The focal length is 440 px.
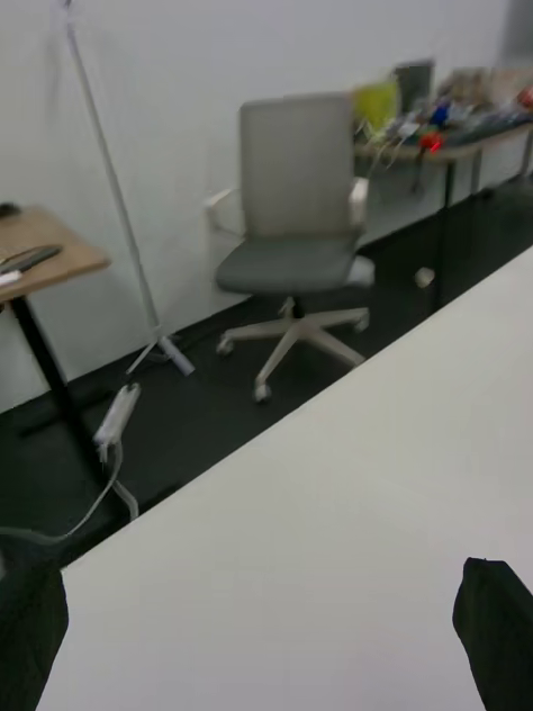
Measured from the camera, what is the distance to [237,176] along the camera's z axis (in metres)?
2.005

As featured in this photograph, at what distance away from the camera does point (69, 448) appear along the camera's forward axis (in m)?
1.600

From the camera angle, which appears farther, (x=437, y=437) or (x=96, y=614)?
(x=437, y=437)

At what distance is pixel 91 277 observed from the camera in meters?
1.782

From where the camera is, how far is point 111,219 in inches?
68.45

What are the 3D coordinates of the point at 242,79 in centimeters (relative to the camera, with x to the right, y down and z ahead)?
(-10.2, -116.3, 183.7)

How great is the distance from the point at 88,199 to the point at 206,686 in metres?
1.701

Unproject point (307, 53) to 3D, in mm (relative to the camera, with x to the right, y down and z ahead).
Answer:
(186, -1369, 1975)

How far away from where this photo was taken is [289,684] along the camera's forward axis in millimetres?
314

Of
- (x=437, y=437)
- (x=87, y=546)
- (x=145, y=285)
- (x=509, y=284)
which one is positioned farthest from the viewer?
(x=145, y=285)

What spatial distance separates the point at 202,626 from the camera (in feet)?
1.163

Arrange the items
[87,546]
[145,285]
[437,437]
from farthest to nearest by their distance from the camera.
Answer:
1. [145,285]
2. [87,546]
3. [437,437]

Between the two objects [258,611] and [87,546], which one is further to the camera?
[87,546]

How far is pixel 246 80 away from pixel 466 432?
1.876 metres

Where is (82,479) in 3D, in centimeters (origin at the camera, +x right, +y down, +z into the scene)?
(-61.6, 41.7, 146.8)

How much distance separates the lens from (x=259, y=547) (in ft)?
1.335

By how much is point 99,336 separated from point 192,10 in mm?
1318

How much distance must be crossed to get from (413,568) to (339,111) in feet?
5.049

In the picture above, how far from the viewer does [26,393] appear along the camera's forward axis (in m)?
1.794

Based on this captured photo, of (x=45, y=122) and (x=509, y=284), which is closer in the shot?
(x=509, y=284)

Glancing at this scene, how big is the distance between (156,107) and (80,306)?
2.743 ft

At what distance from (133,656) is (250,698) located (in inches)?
3.87

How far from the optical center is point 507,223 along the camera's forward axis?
9.476 ft
